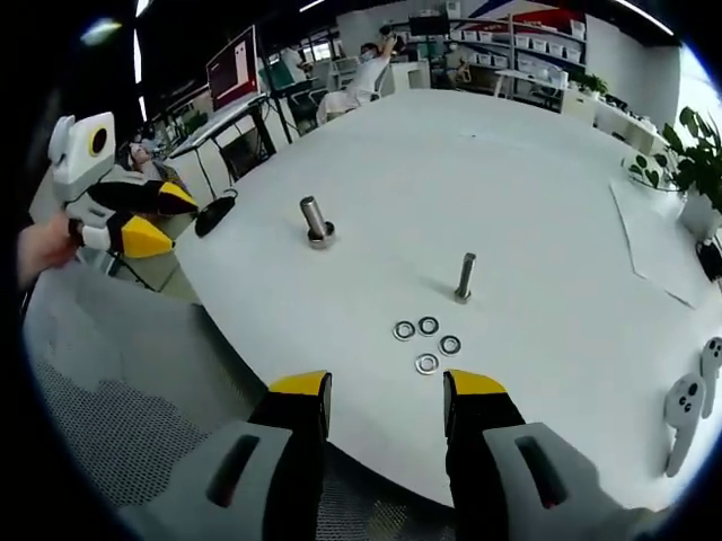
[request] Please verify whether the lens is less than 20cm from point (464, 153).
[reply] No
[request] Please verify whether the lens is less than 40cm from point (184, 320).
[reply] Yes
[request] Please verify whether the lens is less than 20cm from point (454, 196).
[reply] No
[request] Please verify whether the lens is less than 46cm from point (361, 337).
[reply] Yes
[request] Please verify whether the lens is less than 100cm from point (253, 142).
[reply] No
